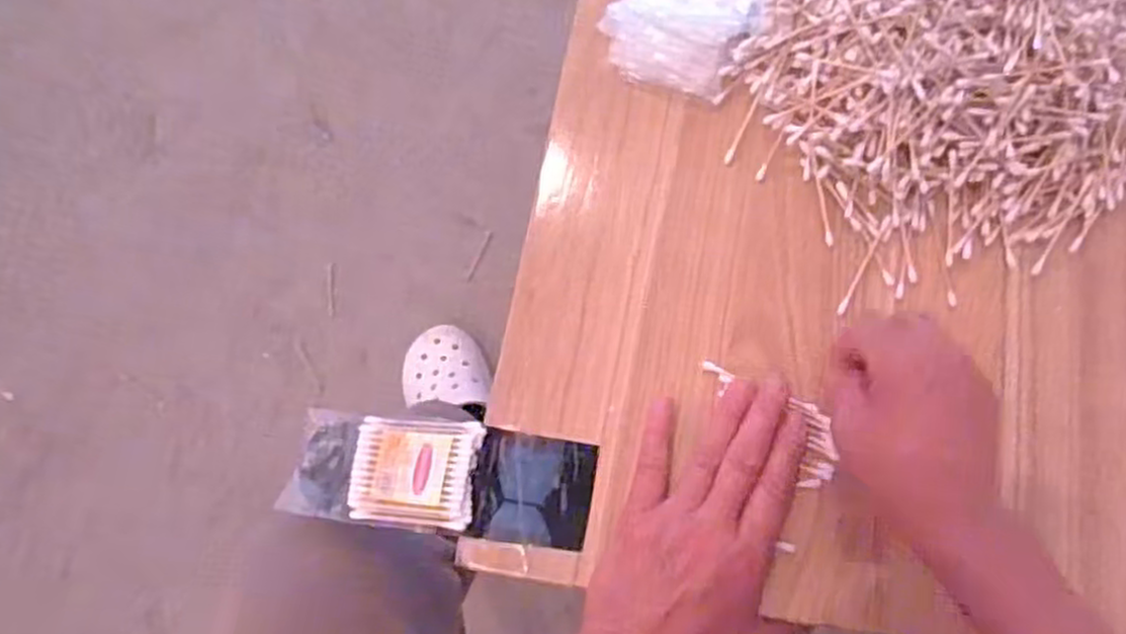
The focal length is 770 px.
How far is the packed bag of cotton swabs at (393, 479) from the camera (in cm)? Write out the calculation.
Endpoints: (277, 500), (472, 520)
Actual size ≈ 11.3 cm
Size in the image = √((472 - 277)² + (520 - 500)²) = 196 px
Depth = focal length · actual size / size in the image = 770 · 11.3 / 196 = 44.4 cm
